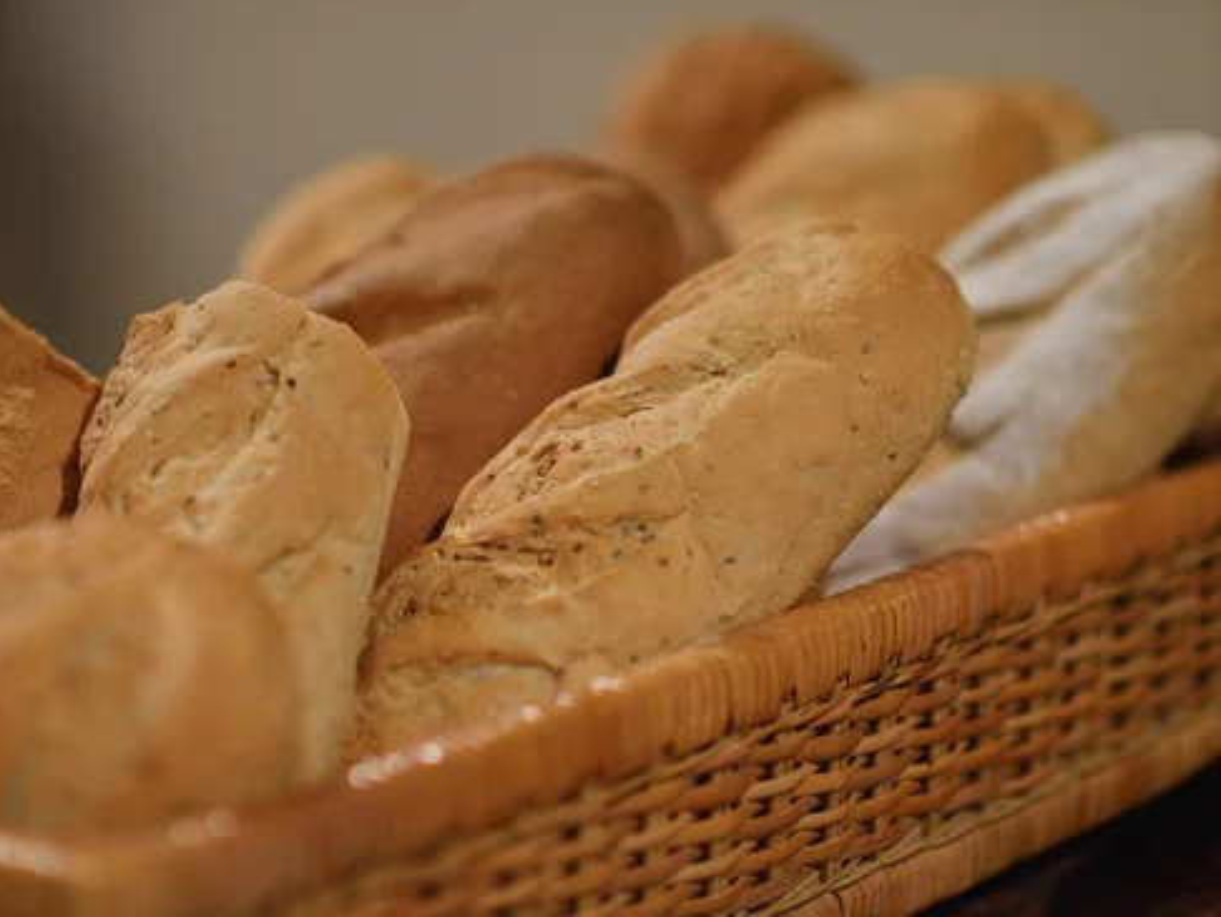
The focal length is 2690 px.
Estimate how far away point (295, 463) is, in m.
0.49
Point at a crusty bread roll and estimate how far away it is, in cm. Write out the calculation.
Position in the image: (674, 483)
Edge pixels: (358, 734), (945, 277)
Apparent size = √((945 - 358)² + (734 - 277)²) = 744 px
True size ≈ 15.0 cm
Depth = focal length × true size / apparent size = 2690 × 15.0 / 744 = 54.2 cm
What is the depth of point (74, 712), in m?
0.44
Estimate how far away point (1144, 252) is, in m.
0.66
